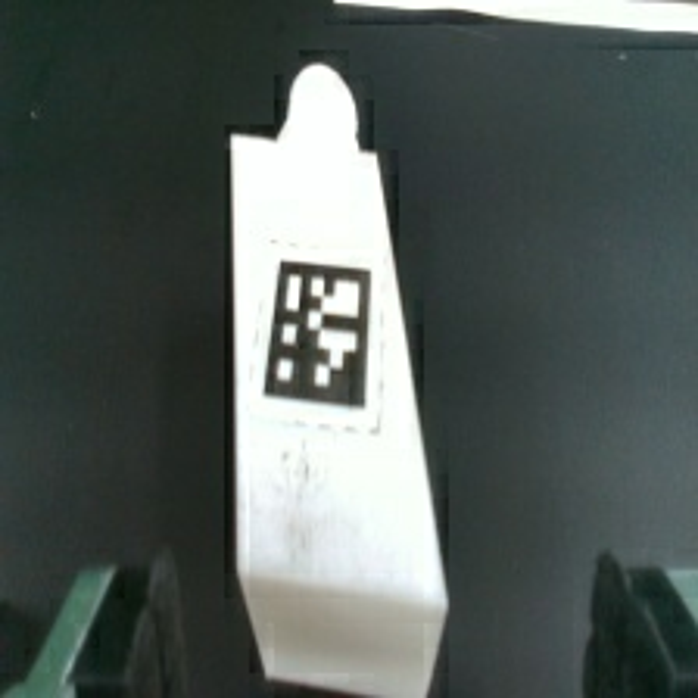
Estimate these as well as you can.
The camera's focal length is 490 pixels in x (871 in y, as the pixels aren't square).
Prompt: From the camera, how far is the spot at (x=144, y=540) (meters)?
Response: 0.12

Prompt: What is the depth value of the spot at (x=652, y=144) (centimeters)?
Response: 17

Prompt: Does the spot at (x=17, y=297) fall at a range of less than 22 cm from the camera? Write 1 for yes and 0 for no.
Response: 1

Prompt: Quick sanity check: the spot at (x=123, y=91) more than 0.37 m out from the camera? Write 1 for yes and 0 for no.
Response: 0

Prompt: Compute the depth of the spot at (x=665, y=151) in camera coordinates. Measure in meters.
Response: 0.17

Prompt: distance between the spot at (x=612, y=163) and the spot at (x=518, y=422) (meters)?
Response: 0.07

